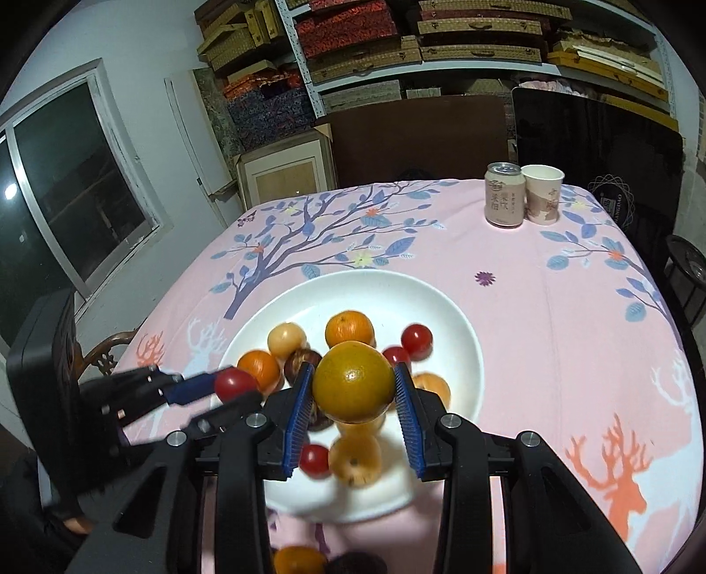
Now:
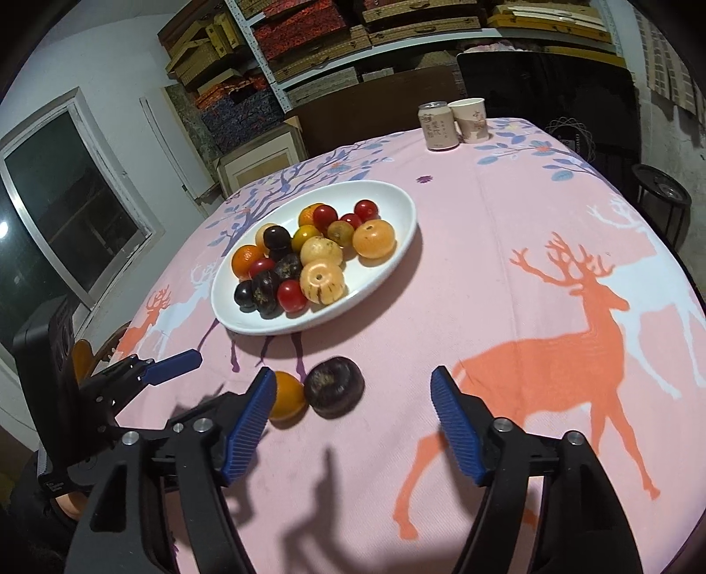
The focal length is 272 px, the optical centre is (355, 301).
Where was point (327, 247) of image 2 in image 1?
hidden
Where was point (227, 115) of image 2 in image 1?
[255, 109]
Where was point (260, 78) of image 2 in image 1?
[295, 75]
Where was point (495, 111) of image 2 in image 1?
[542, 156]
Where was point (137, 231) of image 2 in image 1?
[144, 221]
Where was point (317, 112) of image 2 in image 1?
[351, 123]
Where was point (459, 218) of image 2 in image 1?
[523, 369]
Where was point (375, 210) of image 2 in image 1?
[429, 343]
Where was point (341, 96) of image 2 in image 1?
[380, 111]
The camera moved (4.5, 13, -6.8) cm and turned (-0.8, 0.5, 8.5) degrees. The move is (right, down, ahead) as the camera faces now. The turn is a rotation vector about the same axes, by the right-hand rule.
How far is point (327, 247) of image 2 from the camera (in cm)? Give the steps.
Match in image 1: hidden, so can't triangulate
Depth by eye: about 25.8 cm
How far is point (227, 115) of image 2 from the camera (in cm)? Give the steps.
Match in image 1: (255, 109)
Lens distortion: too large to triangulate
Depth by eye: about 128.7 cm
